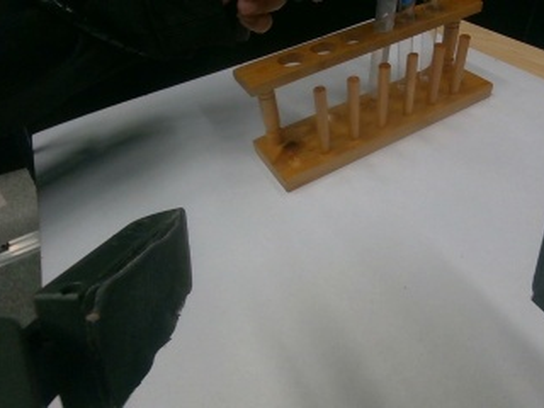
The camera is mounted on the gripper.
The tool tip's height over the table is 5.0 inches.
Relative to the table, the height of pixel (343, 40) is 3.3 inches.
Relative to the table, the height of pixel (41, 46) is 4.6 inches.
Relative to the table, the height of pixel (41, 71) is 4.0 inches.
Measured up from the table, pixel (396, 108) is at 0.6 inches.
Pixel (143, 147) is 0.0 inches above the table.
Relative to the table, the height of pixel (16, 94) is 3.7 inches.
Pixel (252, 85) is 3.2 inches above the table.
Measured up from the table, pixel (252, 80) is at 3.3 inches.
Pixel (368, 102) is 0.7 inches above the table.
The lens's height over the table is 8.4 inches.
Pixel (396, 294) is 0.0 inches above the table.
